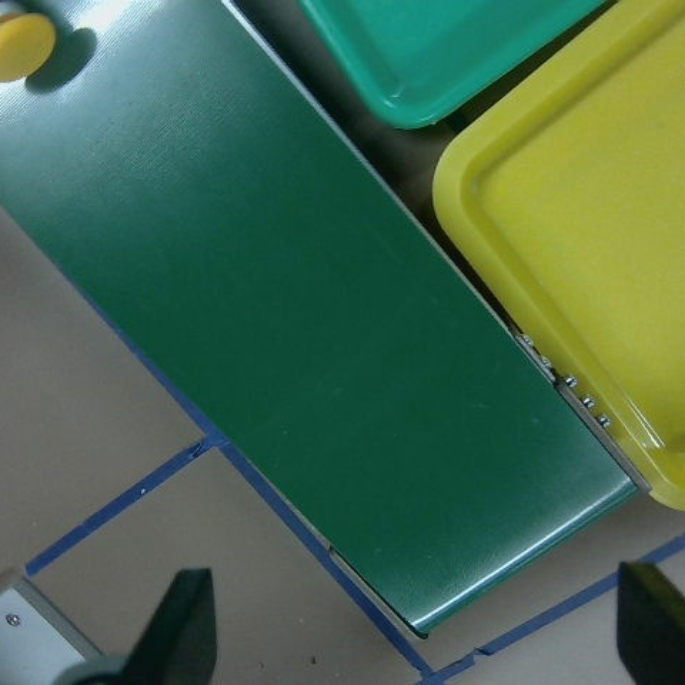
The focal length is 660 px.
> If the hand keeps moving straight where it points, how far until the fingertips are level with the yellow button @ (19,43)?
15.0 cm.
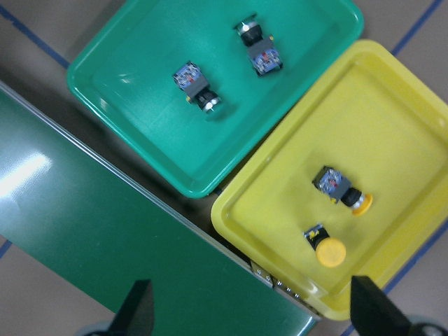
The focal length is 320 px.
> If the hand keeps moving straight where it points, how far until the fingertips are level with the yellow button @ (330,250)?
24.2 cm.
